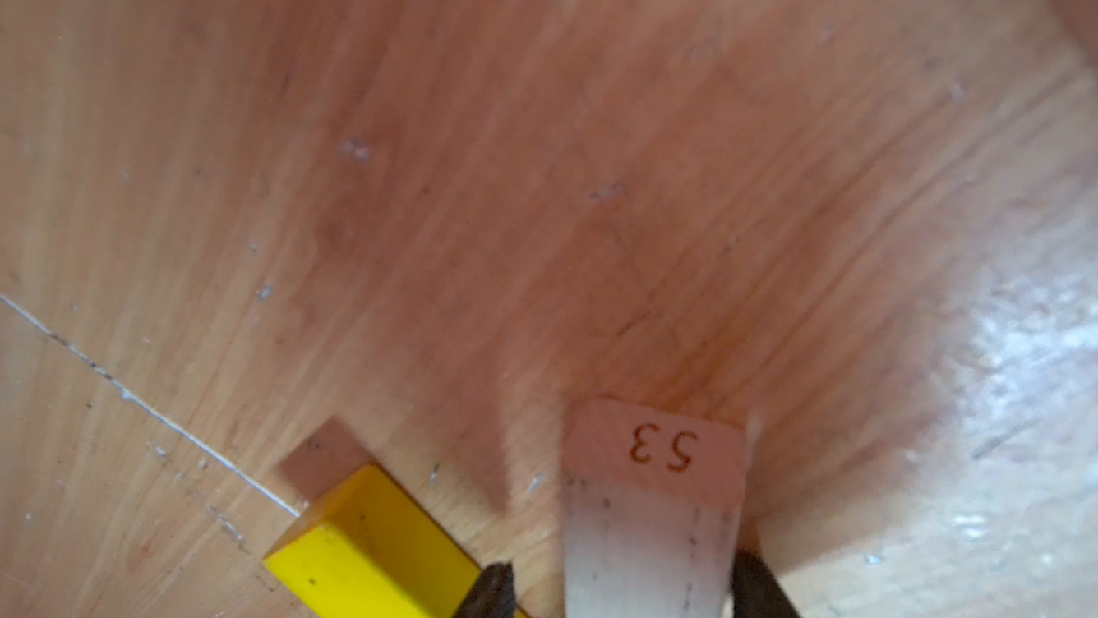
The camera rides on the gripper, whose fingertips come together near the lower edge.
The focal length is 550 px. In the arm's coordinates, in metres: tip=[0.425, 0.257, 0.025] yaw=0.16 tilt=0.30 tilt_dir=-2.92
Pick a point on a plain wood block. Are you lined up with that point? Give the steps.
Plain wood block: pixel (657, 468)
Going straight down, the gripper lands at: (631, 593)
Gap right in the image ~ 0.005 m
Gap up in the image ~ 0.030 m
Image right, in the arm's axes = (cos(yaw), sin(yaw)) = (cos(0.16), sin(0.16)) = (0.987, 0.159)
Image up, in the arm's axes = (-sin(yaw), cos(yaw)) = (-0.159, 0.987)
Move = gap right * image right + gap up * image up = 0.005 * (0.987, 0.159) + 0.030 * (-0.159, 0.987) = (0.000, 0.030) m
Goal = tip + move = (0.425, 0.257) + (0.000, 0.030) = (0.425, 0.287) m
Length of the move = sqrt(0.000**2 + 0.030**2) = 0.030 m
Lined up (within 0.02 m)? 0.030 >= 0.02, so no
